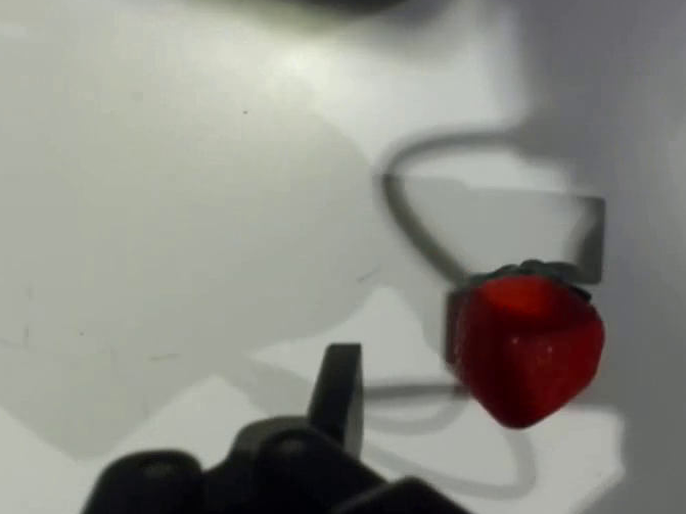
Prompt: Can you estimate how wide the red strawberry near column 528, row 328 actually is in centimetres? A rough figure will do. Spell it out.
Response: Five centimetres.

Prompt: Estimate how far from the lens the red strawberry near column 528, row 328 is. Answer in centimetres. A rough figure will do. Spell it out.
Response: Twenty-three centimetres.

